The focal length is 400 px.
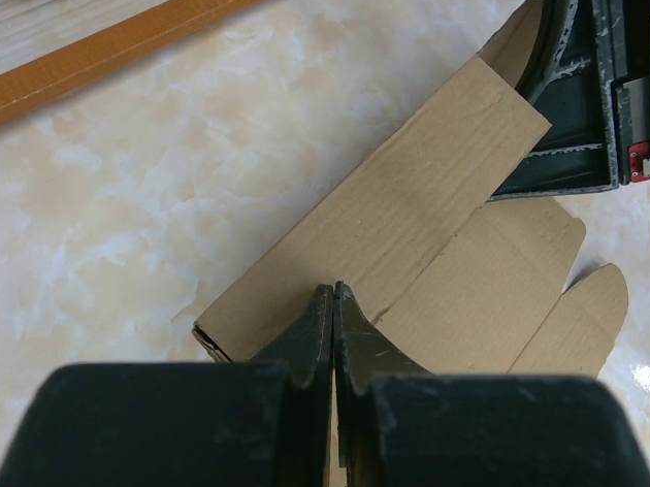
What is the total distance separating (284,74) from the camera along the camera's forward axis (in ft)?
0.874

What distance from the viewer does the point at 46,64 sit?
21.4 centimetres

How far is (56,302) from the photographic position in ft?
0.708

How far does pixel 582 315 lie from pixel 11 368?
343mm

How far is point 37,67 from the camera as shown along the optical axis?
213 mm

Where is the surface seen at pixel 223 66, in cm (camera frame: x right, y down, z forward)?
(-6.6, -11.4, 25.9)

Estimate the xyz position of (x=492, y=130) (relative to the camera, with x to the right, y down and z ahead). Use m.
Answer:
(0.076, -0.051, 0.179)

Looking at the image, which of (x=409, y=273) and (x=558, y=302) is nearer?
(x=409, y=273)

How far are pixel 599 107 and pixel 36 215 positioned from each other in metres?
0.291

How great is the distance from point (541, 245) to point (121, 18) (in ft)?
1.023

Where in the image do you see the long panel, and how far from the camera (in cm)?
[388,222], 16.0 cm

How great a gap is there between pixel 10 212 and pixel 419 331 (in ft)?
0.794

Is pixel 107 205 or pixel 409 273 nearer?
pixel 409 273

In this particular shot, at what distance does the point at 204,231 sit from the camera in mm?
238

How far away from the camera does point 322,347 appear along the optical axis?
0.089m

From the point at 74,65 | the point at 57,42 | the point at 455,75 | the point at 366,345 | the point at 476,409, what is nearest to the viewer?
the point at 476,409

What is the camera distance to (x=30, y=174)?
0.225m

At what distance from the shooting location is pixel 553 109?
0.194 m
